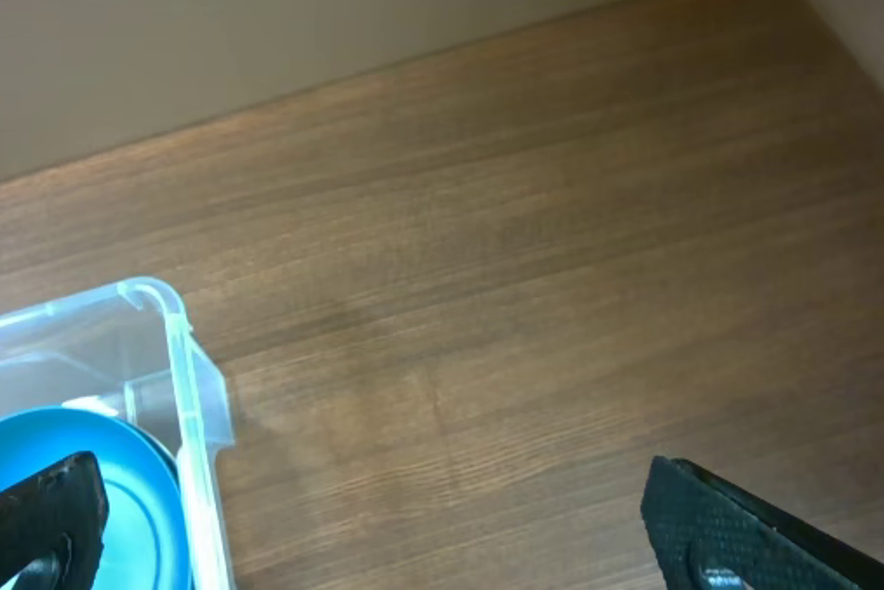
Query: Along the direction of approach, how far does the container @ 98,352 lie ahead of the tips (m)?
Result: 0.243
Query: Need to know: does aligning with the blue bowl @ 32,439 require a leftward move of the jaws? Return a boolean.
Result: True
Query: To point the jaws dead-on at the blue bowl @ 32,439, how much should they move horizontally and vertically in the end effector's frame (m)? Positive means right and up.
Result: [-0.237, -0.182]
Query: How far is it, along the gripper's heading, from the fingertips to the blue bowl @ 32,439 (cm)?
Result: 21.9
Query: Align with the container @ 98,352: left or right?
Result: left
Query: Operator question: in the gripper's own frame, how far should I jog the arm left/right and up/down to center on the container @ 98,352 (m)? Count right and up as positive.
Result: [-0.193, -0.129]
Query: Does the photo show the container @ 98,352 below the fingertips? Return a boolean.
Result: False
